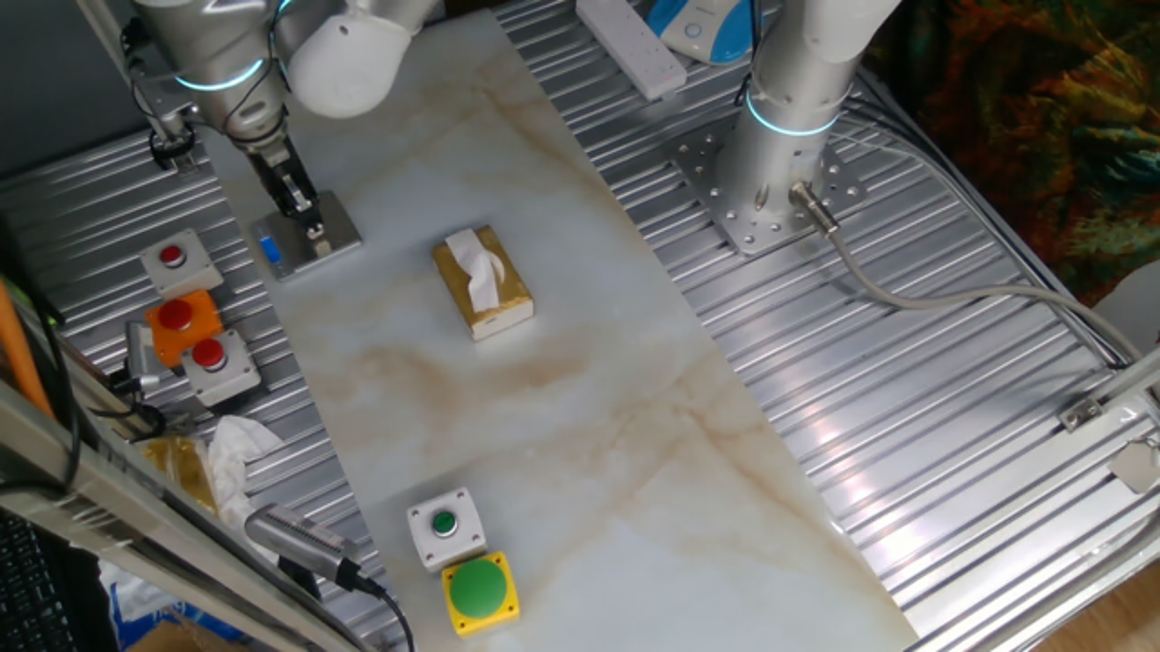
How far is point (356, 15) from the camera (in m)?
0.724
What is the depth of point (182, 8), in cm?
75.6
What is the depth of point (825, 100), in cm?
103.3
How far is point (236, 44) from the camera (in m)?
0.821
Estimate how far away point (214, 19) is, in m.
0.774
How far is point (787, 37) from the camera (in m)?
0.969
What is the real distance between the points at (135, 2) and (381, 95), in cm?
22.7
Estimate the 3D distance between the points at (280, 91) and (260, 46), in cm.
6.6
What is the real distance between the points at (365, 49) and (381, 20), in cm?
3.2
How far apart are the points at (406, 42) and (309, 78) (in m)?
0.094
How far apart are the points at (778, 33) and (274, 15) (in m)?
0.560
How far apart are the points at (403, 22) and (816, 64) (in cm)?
49.2
